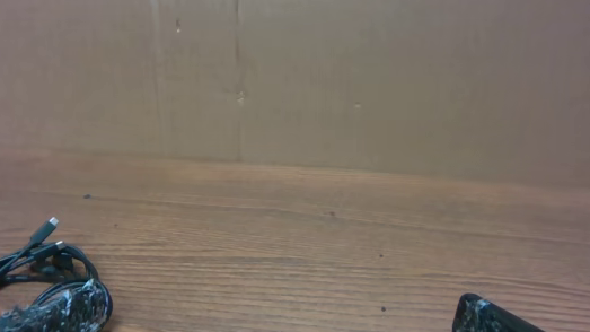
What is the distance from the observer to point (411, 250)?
16.79 inches

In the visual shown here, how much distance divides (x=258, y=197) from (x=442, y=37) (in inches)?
13.98

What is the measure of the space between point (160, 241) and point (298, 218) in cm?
17.5

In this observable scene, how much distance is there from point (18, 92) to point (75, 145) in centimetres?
13.8

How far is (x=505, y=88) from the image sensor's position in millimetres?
561

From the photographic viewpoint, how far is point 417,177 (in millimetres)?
607

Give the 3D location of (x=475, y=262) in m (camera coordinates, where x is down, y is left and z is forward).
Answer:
(0.106, -0.198, 0.408)

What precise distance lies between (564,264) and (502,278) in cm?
8.3

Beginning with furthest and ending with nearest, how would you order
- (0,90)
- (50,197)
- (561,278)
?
(0,90)
(50,197)
(561,278)

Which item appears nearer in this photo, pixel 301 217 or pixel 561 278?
pixel 561 278

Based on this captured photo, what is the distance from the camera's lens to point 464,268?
0.399 m

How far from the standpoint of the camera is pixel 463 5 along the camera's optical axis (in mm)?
530

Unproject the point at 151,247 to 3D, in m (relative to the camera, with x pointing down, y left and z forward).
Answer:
(0.096, 0.168, 0.418)

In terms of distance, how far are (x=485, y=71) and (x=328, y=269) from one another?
0.387m

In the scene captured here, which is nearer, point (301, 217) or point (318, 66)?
point (301, 217)

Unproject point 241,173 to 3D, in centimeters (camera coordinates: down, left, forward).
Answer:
(1.3, 9.0, 61.2)

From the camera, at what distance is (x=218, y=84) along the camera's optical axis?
612 mm

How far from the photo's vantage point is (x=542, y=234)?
464 millimetres

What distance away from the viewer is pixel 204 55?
597 millimetres

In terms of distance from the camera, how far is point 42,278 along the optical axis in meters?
0.361

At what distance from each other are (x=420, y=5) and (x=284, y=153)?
0.304 metres

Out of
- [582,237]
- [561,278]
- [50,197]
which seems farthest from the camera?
[50,197]
